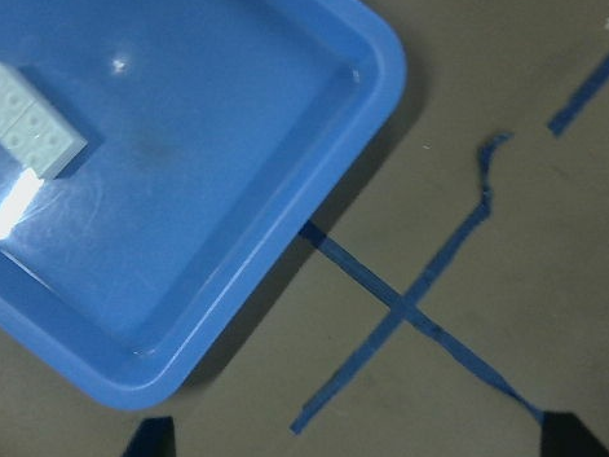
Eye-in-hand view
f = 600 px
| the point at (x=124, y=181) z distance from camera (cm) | 36.6 |
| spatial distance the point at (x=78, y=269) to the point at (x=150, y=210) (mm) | 59 |
